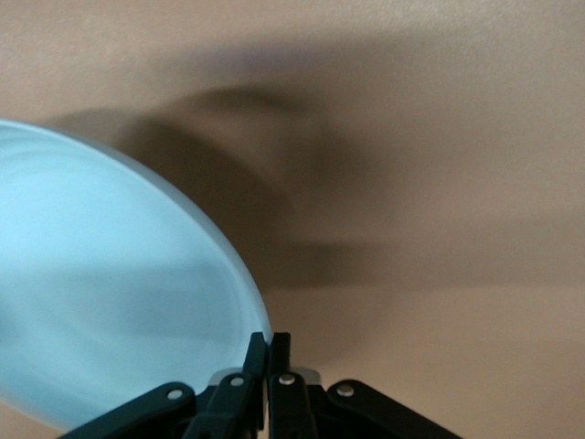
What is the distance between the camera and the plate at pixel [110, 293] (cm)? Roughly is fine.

Roughly 18cm from the viewpoint.

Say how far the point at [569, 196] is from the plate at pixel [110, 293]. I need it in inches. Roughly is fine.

Close to 9in.

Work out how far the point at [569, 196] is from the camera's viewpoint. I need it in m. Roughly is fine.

0.17m or so.

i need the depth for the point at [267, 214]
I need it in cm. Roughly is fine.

Maybe 20cm.

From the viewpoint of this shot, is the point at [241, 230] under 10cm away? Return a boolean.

False

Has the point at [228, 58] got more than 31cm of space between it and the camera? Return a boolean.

False

